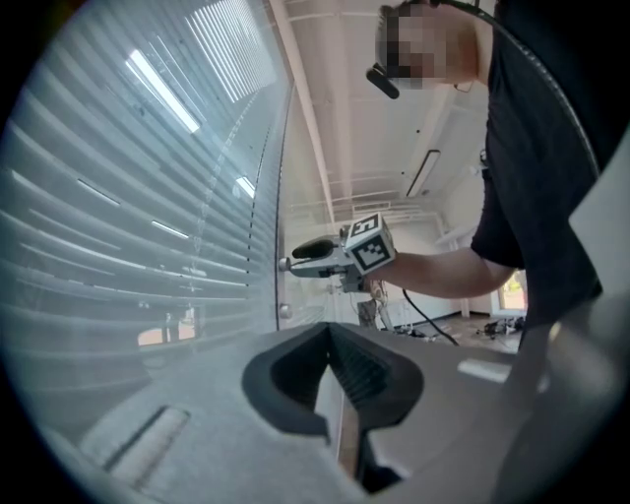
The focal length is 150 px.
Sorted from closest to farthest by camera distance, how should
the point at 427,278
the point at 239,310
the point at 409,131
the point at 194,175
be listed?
the point at 194,175
the point at 239,310
the point at 427,278
the point at 409,131

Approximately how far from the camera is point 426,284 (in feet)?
0.840

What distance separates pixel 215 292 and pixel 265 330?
124mm

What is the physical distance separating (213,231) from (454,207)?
4437 mm

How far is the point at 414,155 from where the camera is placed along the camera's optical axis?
2259 mm

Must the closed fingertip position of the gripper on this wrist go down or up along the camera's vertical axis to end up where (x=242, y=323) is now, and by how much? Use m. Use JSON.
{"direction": "down", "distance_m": 0.056}

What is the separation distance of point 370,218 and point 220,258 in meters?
0.246

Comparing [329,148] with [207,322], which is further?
[329,148]

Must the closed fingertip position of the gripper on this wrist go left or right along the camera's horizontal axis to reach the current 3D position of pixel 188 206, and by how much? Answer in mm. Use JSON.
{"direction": "left", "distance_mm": 156}

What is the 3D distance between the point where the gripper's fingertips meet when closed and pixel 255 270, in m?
0.183

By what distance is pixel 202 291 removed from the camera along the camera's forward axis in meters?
0.141

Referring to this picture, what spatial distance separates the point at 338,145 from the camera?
7.170 ft

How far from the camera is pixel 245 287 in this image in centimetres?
21.7

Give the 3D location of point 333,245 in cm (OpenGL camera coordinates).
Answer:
(2.7, 1.1, -30.8)

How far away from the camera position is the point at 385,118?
1.690 metres

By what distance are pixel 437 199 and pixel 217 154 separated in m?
4.629

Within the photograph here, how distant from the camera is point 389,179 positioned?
2960mm

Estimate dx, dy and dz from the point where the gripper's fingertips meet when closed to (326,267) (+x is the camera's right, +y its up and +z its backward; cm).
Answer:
(0.3, 2.4, -15.4)

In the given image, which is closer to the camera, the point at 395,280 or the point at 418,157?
the point at 395,280

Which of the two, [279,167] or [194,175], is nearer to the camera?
[194,175]

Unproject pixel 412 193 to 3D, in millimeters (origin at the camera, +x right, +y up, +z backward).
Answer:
(1803, 1116, -2512)

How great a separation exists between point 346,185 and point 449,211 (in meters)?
2.715

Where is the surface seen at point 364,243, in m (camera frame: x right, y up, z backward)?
(0.067, 0.011, -0.218)

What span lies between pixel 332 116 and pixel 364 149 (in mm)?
818

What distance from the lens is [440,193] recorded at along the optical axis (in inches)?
120.90

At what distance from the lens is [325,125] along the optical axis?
191.6 cm

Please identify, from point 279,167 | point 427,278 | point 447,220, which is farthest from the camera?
point 447,220
